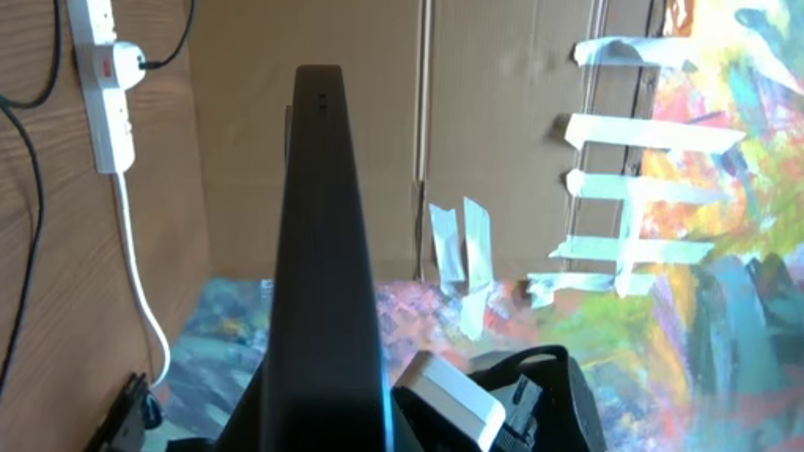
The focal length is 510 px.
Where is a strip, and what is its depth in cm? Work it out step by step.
Location: (656, 134)
Opposite edges: (567, 131), (741, 137)
Apparent size = √((741 − 567)² + (137 − 131)²) = 174 px
True size ≈ 33.5 cm
Distance = focal length × true size / apparent size = 510 × 33.5 / 174 = 98.2 cm
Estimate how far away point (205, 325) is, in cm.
114.7
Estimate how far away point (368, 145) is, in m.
0.99
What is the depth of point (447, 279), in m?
1.08
